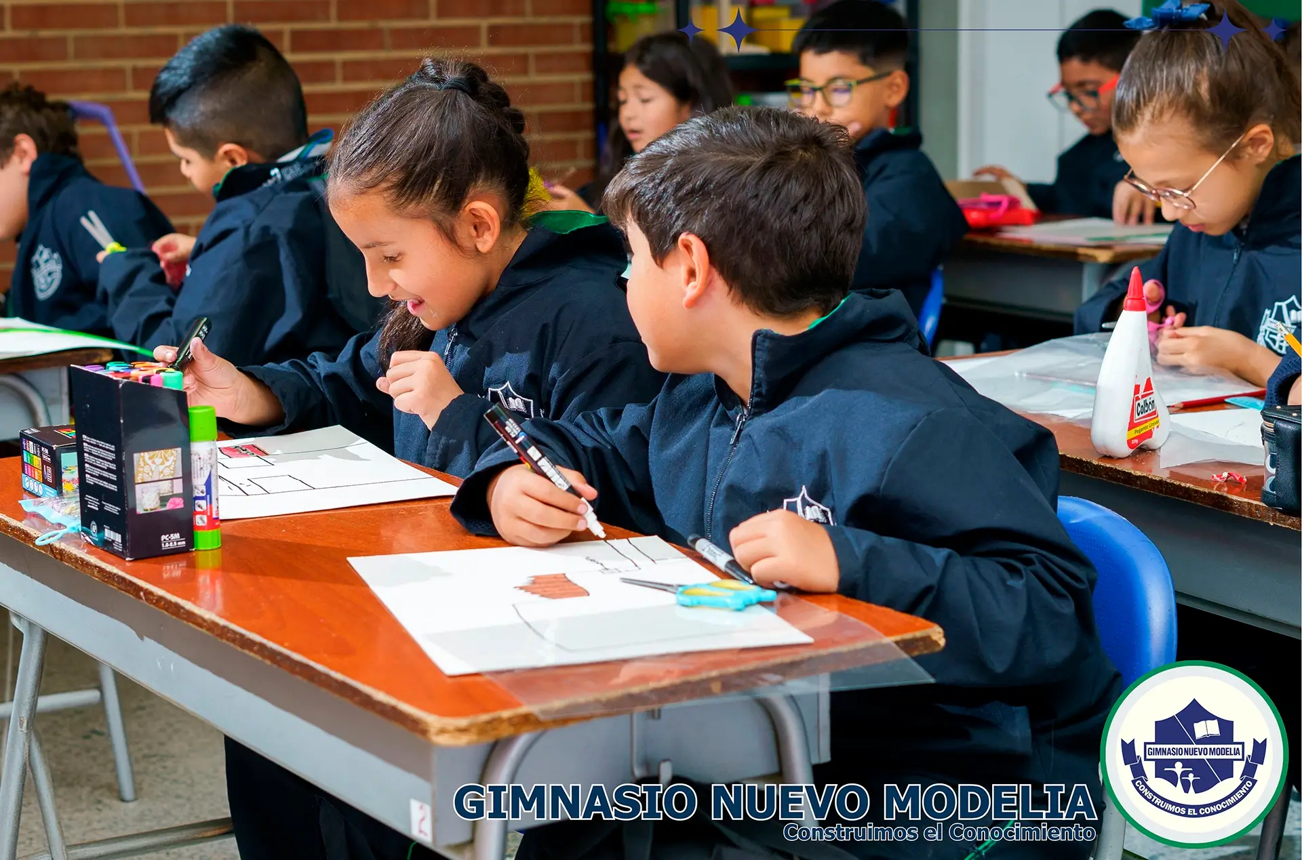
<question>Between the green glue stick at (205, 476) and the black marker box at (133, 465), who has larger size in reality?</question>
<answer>the black marker box</answer>
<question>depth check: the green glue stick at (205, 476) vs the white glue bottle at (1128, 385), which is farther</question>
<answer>the white glue bottle</answer>
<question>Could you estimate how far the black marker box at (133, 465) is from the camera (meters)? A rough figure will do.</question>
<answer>1.8 m</answer>
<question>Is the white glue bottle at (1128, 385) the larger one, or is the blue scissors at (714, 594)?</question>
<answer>the white glue bottle</answer>
